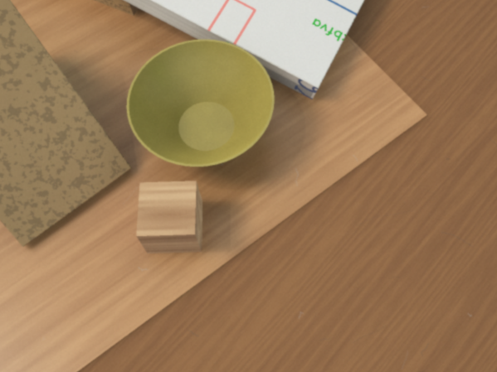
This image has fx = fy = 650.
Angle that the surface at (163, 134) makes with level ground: 50 degrees
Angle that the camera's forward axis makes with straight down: 23 degrees
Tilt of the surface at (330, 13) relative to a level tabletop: 12 degrees
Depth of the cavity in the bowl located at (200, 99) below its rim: 3 cm
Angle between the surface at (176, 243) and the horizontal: 90 degrees
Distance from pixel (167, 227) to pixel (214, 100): 10 cm
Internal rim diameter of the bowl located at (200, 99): 8 cm
